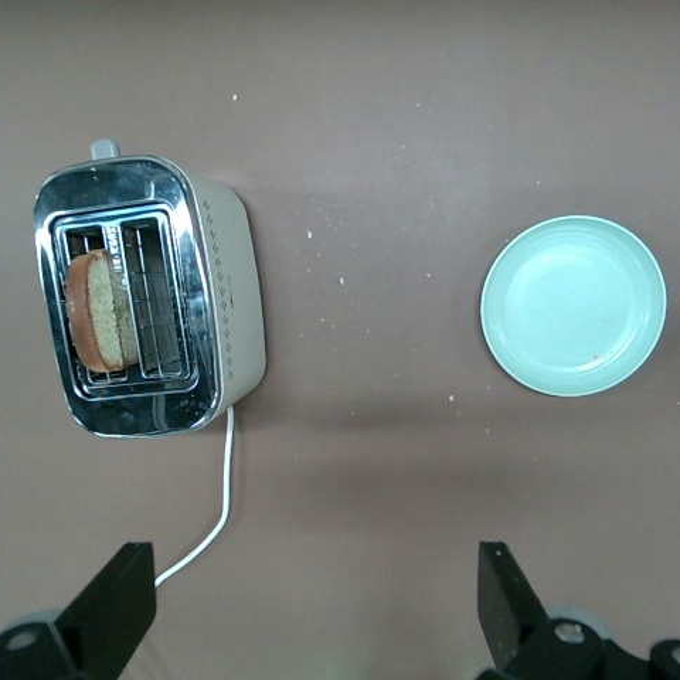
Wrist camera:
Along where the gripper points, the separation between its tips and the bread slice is 11 inches.
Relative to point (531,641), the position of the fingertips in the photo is higher.
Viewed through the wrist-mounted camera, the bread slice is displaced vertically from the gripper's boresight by 3 inches up.
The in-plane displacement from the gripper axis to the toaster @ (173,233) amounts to 6 inches to the left and 5 inches up.
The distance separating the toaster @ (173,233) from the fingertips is 15 inches.
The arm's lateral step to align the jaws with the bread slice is 8 inches to the left.
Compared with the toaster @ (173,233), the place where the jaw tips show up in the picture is lower.
